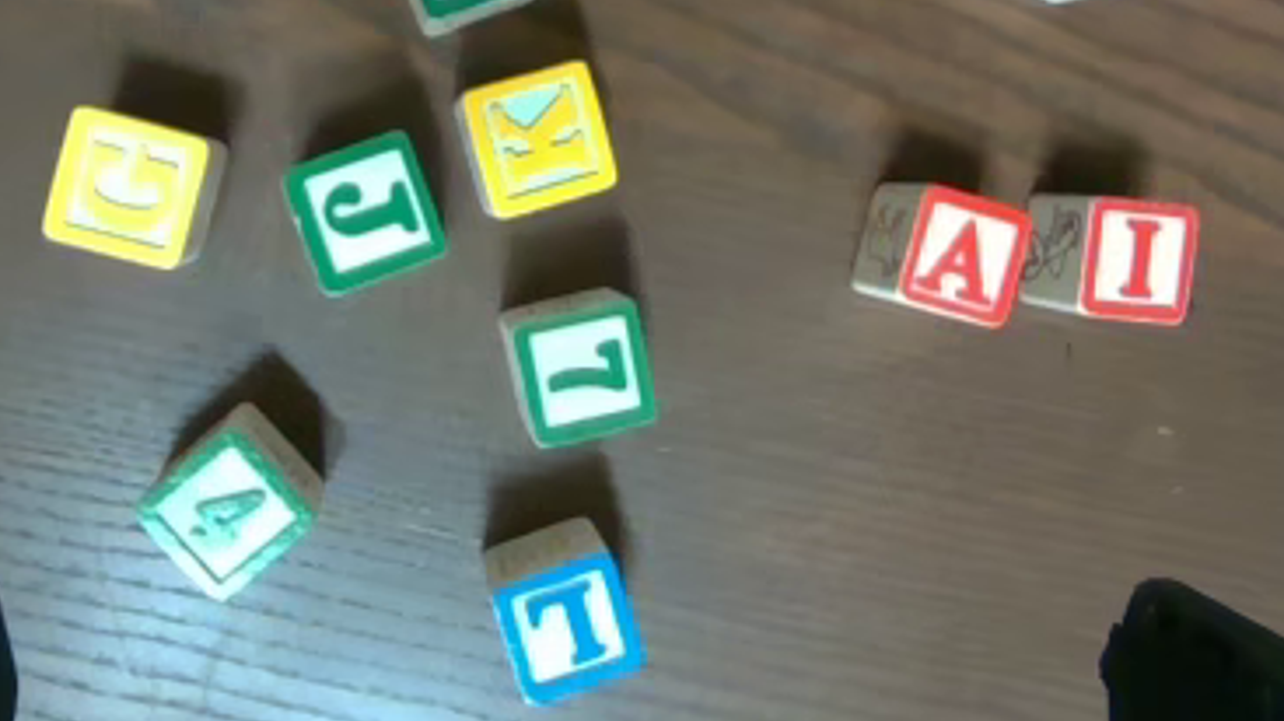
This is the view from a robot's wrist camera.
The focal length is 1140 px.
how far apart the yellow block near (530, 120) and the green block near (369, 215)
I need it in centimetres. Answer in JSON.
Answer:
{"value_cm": 4.2}
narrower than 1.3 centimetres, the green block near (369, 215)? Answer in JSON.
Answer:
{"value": false}
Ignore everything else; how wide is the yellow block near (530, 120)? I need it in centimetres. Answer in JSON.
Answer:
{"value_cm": 3.1}
